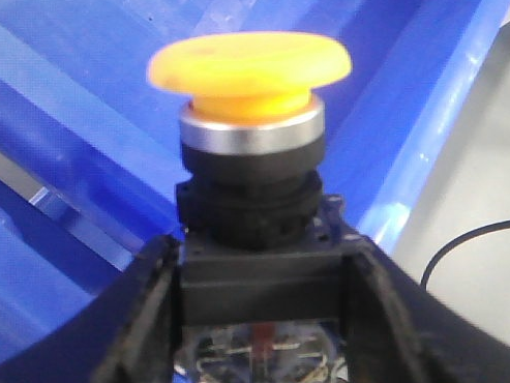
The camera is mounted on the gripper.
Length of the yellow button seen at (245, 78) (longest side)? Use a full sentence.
In real life, the yellow button seen at (245, 78) is about 3.7 cm long.
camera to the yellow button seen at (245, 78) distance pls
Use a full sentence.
The yellow button seen at (245, 78) is at a depth of 8.9 cm.
